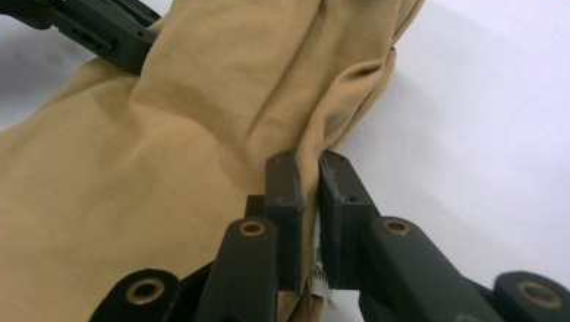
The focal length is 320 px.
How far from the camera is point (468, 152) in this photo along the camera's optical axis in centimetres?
14.6

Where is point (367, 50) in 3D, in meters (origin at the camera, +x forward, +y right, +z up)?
(0.100, 0.026, 0.035)

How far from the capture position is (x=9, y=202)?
118 mm

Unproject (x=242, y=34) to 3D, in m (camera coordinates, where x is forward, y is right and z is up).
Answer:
(0.106, -0.014, 0.043)

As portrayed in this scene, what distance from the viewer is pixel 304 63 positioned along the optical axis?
0.362 feet

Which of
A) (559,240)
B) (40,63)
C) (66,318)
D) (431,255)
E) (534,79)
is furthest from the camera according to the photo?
(40,63)

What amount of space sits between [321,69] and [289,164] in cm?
3.7

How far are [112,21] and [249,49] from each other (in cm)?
6.8

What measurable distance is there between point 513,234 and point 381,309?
3.72 inches

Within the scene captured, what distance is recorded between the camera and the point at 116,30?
0.428 ft

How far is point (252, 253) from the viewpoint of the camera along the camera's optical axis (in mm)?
62

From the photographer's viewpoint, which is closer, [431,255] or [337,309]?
[431,255]

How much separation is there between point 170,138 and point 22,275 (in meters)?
0.067

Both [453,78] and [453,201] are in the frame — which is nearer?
[453,201]

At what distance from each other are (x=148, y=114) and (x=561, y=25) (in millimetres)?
218

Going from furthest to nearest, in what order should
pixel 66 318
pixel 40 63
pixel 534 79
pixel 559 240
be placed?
pixel 40 63
pixel 534 79
pixel 559 240
pixel 66 318

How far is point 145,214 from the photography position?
11.3cm

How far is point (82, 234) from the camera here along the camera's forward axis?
0.360ft

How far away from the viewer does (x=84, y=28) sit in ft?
0.425

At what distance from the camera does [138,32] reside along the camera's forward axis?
0.412 ft

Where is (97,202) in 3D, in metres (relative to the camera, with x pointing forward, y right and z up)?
(0.115, -0.070, -0.016)

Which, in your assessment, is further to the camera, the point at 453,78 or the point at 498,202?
the point at 453,78
